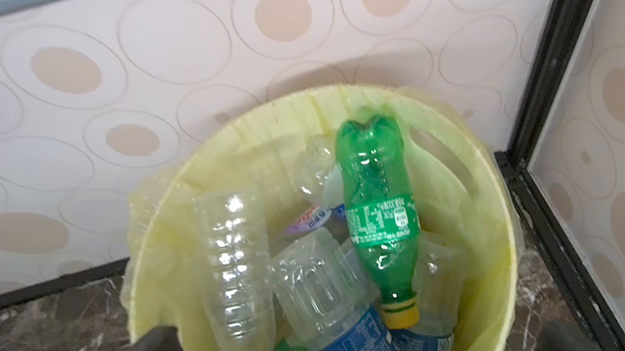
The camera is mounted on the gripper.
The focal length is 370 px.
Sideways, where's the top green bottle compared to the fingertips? right: 1.7 cm
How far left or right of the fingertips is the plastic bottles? left: 0.7 cm
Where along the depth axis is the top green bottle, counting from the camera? 29.3 cm
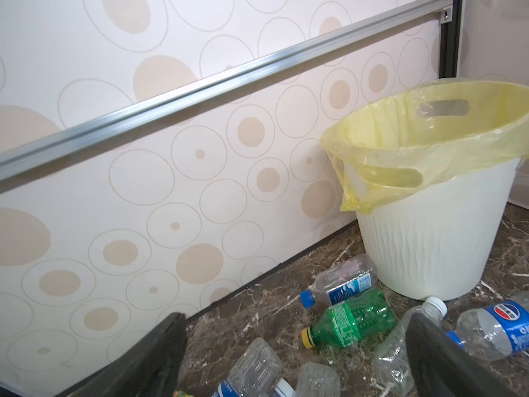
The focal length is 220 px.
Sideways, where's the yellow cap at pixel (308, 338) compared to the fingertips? right: 2.3 cm
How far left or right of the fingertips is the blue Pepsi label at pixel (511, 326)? right: 29.3 cm
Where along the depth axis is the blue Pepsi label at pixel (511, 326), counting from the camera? 30.0 cm
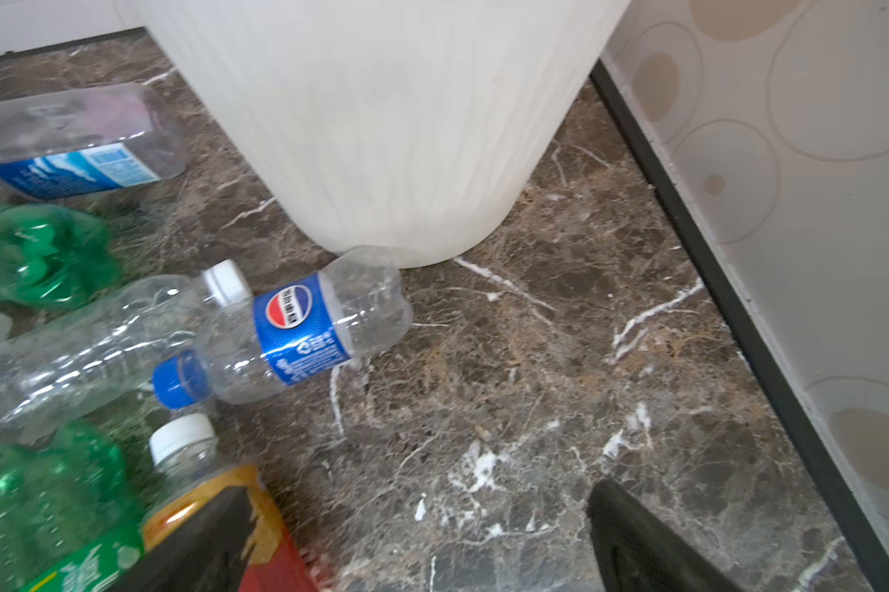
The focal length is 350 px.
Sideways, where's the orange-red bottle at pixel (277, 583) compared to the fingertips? left: 7.0 cm
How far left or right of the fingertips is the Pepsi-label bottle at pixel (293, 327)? left: 6.9 cm
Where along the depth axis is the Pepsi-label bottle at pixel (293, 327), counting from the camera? 19.8 cm
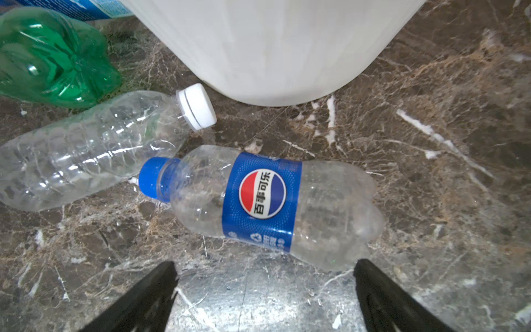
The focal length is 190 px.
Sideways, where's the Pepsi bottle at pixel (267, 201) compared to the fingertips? right: 0.2 cm
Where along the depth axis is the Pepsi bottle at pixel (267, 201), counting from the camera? 10.3 cm
